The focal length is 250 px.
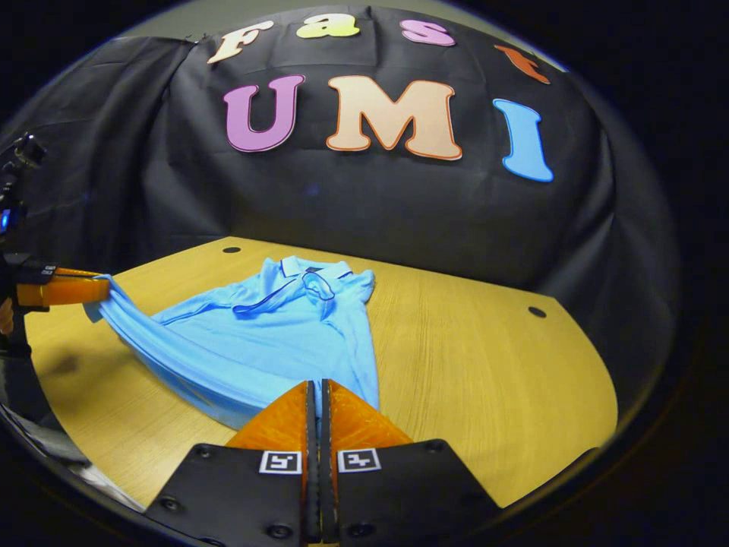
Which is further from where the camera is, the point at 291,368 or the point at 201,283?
the point at 201,283

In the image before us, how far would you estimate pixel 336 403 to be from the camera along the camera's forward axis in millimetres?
110

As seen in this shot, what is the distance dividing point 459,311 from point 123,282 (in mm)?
774

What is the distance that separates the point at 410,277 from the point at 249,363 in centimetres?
43.2

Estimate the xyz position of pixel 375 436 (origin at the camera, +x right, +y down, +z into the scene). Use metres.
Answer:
(0.009, 0.076, 0.080)

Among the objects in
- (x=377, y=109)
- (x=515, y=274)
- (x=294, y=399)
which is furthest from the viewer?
(x=515, y=274)

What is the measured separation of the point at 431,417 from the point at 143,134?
126.5cm

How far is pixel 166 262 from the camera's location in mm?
505

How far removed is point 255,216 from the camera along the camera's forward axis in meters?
0.72

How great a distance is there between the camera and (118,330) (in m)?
0.14

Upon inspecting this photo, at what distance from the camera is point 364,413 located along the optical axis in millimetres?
100

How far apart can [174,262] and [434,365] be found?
674 mm

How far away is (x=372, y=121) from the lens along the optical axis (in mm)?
541

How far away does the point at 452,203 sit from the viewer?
23.28 inches

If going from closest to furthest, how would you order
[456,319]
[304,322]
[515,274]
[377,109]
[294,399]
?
[294,399], [304,322], [456,319], [377,109], [515,274]

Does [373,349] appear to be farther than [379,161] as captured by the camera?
No

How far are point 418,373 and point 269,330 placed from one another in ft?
0.72

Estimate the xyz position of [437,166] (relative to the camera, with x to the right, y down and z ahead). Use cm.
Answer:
(20.3, -31.2, 56.2)

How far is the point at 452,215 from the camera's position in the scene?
60.4 cm

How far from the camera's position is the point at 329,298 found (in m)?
0.38

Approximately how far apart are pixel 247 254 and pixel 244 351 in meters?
0.44

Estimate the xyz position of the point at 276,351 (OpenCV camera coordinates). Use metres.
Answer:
(-0.112, 0.116, 0.287)

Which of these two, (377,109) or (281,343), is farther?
(377,109)
